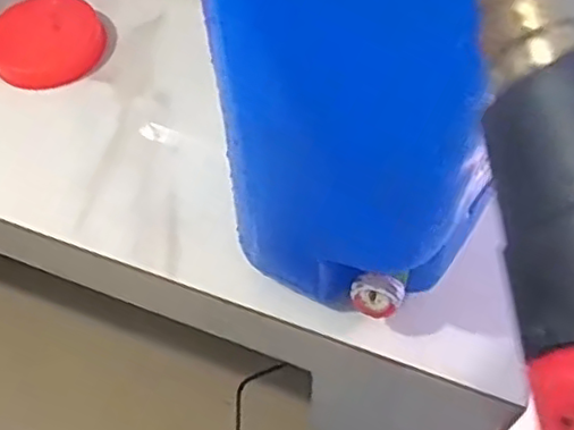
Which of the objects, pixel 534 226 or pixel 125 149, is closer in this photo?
pixel 534 226

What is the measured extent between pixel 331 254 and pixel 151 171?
0.783 feet

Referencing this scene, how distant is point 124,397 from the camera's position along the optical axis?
1516 millimetres

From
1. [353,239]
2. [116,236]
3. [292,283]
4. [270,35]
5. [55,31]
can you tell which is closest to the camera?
[270,35]

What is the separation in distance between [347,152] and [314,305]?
0.812 feet

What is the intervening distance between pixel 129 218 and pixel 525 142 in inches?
19.54

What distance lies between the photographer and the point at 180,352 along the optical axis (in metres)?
1.456

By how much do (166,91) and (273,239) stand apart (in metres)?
0.274

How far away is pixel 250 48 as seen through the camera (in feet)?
1.173

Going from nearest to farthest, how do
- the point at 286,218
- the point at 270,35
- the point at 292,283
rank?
the point at 270,35, the point at 286,218, the point at 292,283

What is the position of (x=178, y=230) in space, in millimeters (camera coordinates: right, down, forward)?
(-97, 14, 621)

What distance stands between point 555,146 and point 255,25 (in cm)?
19.8

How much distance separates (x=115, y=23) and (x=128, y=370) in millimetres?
952

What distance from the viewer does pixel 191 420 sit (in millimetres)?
1422

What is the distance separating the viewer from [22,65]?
719 mm

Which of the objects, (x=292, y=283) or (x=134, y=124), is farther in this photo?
(x=134, y=124)

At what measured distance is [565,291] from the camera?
0.570ft

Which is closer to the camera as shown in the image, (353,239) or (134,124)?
(353,239)

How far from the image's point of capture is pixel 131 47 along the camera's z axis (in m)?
0.756

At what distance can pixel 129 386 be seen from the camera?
1516mm

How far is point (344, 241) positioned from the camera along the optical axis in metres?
0.462

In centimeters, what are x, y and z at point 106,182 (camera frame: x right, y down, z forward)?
(-17.3, -3.1, 65.6)

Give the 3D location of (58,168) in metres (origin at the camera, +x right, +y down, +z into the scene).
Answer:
(-0.223, -0.045, 0.667)
